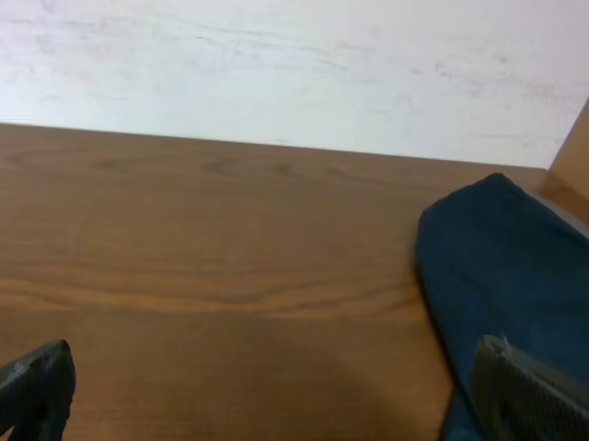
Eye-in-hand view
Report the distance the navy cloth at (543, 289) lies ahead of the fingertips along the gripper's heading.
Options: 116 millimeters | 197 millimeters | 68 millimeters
197 millimeters

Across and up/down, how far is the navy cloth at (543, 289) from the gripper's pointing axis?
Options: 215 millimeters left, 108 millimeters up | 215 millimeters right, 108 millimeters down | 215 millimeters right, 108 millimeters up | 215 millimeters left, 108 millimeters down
215 millimeters right, 108 millimeters down

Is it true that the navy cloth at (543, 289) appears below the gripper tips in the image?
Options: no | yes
no

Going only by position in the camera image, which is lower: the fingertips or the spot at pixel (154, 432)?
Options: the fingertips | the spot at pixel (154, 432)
the spot at pixel (154, 432)

